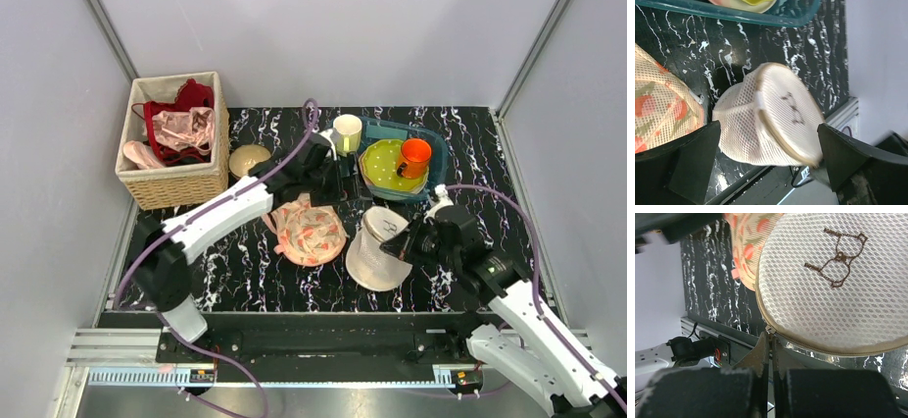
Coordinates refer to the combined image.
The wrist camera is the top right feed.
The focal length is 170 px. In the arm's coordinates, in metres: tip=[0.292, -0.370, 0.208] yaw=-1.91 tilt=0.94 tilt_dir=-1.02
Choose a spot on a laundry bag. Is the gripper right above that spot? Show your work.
Laundry bag: at (771, 124)
Spot straight below the gripper: (701, 99)
Gap right in the picture ≈ 0.037 m
Gap up in the picture ≈ -0.017 m
Picture right, in the arm's axes = (cos(yaw), sin(yaw)) = (cos(-1.91), sin(-1.91)) = (-0.333, -0.943)
Picture up, in the arm's axes = (-sin(yaw), cos(yaw)) = (0.943, -0.333)
Move = gap right × picture right + gap up × picture up = 0.037 × (-0.333, -0.943) + (-0.017) × (0.943, -0.333) = (-0.028, -0.029) m
New position = tip + move = (0.292, -0.370) + (-0.028, -0.029) = (0.264, -0.399) m
Length of the move = √((-0.028)² + (-0.029)²) = 0.040 m
Lined up (within 0.02 m)? 0.040 ≥ 0.02, so no
